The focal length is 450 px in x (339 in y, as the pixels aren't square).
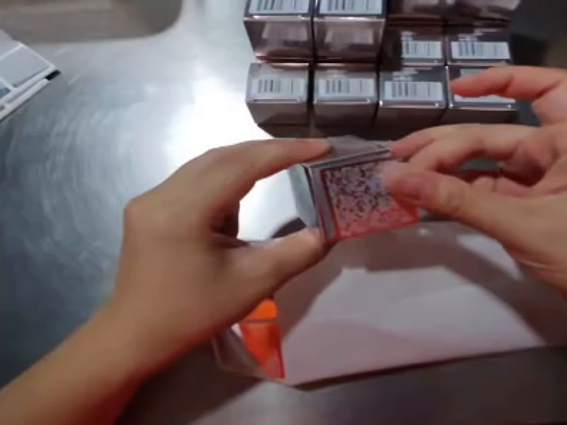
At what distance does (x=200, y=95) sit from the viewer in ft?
1.131

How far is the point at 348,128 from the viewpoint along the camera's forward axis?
1.085ft

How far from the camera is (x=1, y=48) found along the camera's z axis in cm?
36.2

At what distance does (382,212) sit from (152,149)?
206mm

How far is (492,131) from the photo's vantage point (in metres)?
0.187

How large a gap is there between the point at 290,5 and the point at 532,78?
14.4cm

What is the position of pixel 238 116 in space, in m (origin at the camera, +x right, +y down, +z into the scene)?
(-0.035, -0.097, 0.340)

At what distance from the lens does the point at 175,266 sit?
0.193 m

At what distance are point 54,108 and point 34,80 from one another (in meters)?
0.039

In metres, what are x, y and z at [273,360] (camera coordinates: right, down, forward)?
(-0.006, 0.097, 0.265)

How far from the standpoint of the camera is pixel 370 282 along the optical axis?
0.831ft

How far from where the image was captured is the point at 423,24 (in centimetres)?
27.6

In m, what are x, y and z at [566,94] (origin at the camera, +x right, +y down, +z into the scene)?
(0.107, -0.058, 0.164)

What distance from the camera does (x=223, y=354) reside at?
27.9cm

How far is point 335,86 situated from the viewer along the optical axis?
0.273 m
